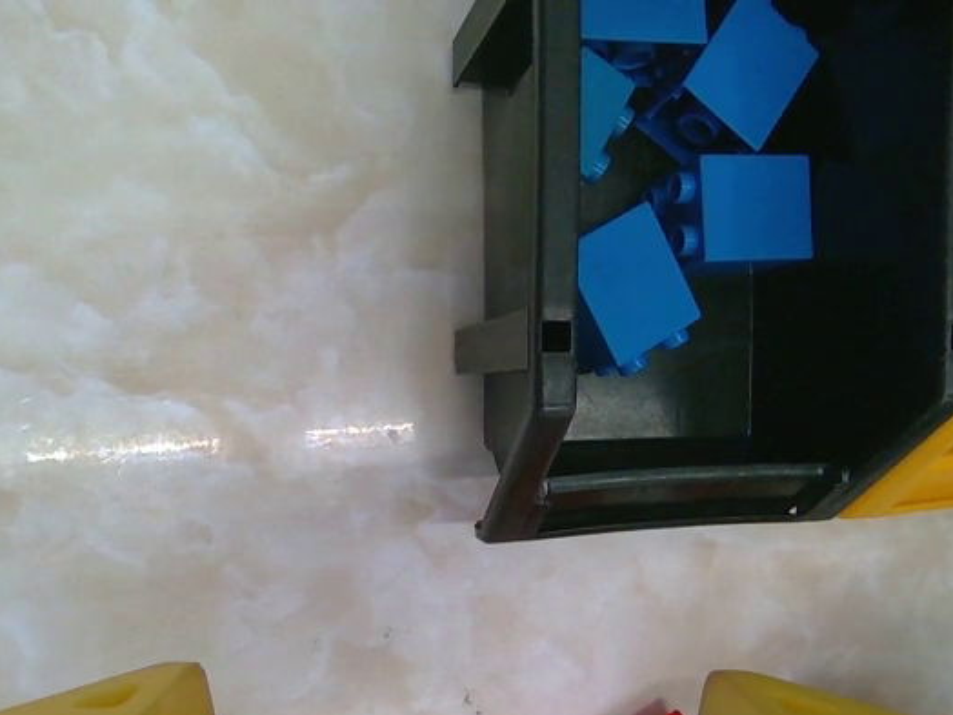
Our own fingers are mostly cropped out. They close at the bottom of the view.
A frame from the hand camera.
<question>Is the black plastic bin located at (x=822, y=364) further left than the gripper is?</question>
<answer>No</answer>
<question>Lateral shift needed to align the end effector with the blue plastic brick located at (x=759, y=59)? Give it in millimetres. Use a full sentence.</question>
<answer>Relative to the jaws, the side-to-side position of the blue plastic brick located at (x=759, y=59) is 91 mm right.</answer>
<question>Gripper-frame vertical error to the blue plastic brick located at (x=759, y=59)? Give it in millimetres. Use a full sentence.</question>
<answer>The up/down move of the end effector in its own frame that lines it up with the blue plastic brick located at (x=759, y=59) is 82 mm up.</answer>
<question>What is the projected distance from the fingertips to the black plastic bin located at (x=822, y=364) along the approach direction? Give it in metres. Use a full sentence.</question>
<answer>In the gripper's forward direction, the gap from the tips to the black plastic bin located at (x=822, y=364) measures 0.143 m.</answer>
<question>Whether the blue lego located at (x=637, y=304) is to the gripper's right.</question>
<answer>Yes</answer>
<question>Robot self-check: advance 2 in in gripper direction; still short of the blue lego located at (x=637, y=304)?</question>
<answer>Yes</answer>
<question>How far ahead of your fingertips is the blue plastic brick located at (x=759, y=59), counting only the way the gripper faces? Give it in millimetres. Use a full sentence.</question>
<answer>Depth-wise, along the approach, the blue plastic brick located at (x=759, y=59) lies in front of the fingers by 174 mm.</answer>
